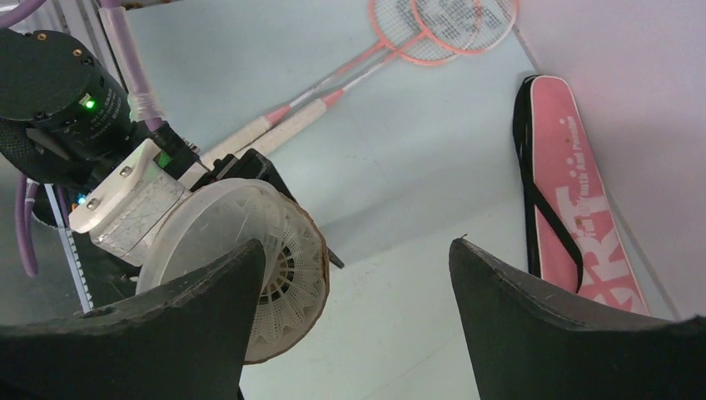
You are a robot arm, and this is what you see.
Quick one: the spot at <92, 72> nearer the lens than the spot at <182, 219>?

No.

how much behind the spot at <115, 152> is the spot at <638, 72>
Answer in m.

Approximately 0.354 m.

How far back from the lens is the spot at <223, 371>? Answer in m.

Approximately 0.105 m.

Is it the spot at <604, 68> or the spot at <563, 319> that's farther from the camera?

The spot at <604, 68>.

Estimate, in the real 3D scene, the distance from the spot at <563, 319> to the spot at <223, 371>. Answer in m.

Approximately 0.091 m.

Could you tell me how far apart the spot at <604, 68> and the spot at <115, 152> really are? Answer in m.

Approximately 0.736 m.

